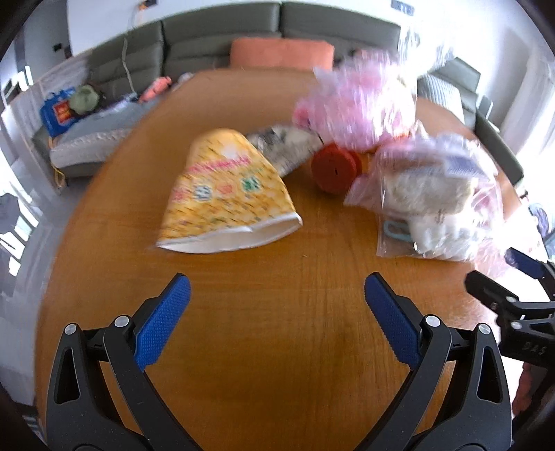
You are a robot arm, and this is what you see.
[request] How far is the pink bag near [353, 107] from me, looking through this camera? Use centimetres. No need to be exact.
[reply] 15 centimetres
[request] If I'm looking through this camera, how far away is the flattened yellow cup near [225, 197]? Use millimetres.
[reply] 154 millimetres
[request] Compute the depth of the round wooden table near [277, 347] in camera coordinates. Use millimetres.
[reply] 114 millimetres
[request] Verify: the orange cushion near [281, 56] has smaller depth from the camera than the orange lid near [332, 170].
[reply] No
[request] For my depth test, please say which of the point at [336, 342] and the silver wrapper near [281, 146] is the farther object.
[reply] The silver wrapper near [281, 146]
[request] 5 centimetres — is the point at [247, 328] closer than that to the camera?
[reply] No
